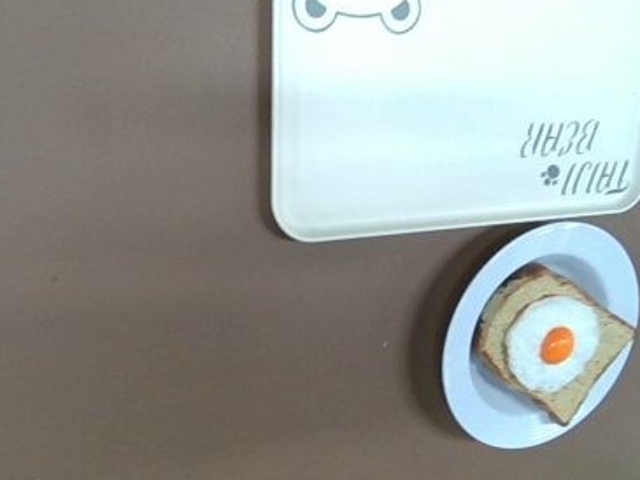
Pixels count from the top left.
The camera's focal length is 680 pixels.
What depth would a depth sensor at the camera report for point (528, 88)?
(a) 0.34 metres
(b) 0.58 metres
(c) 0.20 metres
(b) 0.58 metres
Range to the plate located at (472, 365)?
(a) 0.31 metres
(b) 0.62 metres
(b) 0.62 metres
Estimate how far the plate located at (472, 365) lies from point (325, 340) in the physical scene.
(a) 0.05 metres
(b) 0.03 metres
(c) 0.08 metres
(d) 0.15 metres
(d) 0.15 metres
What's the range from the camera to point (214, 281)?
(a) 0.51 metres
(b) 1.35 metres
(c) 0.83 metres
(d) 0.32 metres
(a) 0.51 metres
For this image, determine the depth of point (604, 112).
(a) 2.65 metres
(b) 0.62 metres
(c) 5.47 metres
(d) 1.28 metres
(b) 0.62 metres
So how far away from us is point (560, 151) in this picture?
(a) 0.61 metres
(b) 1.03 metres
(a) 0.61 metres
